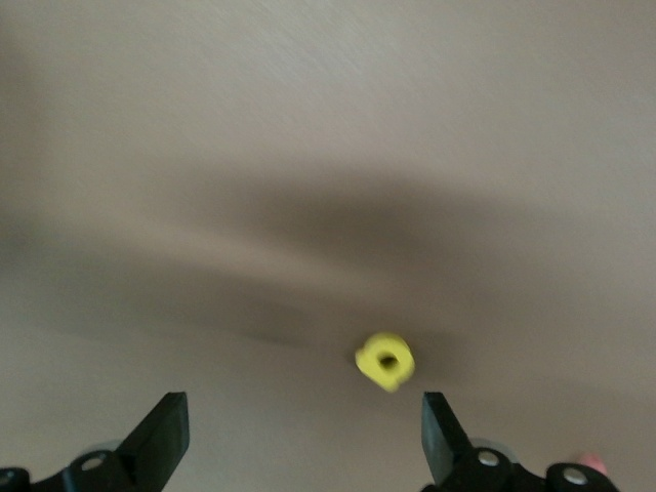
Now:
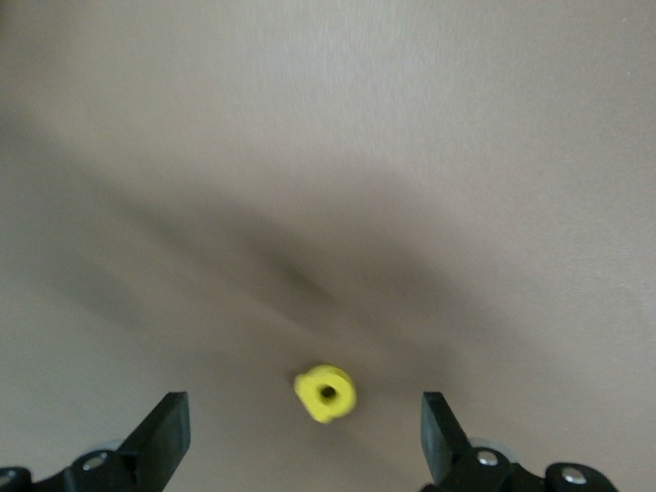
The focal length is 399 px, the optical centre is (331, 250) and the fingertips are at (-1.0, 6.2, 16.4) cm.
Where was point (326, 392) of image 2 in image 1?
[385, 360]
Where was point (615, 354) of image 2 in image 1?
out of view
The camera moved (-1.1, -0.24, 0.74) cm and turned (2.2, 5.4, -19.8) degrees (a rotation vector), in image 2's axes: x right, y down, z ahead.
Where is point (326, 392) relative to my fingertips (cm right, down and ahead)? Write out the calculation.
In image 1: (385, 360)
Lens distortion: small
Corrected for the turn = (385, 360) rotated by (-2.2, -5.4, 19.8) degrees = (305, 381)
Parallax in x = 305 - 326 = -21 px
Pixels from centre = 305 - 331 = -26 px
Depth = (focal length * move right - pixels from centre * move ahead) / parallax = (399 * (-1.1) - (-26) * 0.74) / (-21) = (-438.9 - (-19.24)) / (-21) = -419.66 / (-21) = 20.0 cm
Right of the camera = (x - centre x) * depth / focal length = (326 - 331) * 20.0 / 399 = -0.3 cm
Down from the camera = (y - centre y) * depth / focal length = (392 - 250) * 20.0 / 399 = 7.1 cm
From the fingertips = (right, down, depth) - fingertips = (-0.3, 7.1, 20.0) - (-1.0, 6.2, 16.4) = (0.7, 0.9, 3.6) cm
Is that point where the fingertips would close? no
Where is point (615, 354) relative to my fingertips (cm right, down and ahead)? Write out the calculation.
In image 1: out of view, so can't triangulate
Depth ~ 19.0 cm
Right of the camera ~ 13.7 cm
Down from the camera ~ 5.0 cm
From the fingertips = (right, down, depth) - fingertips = (13.7, 5.0, 19.0) - (-1.0, 6.2, 16.4) = (14.7, -1.2, 2.6) cm
Is that point where the fingertips would close? no
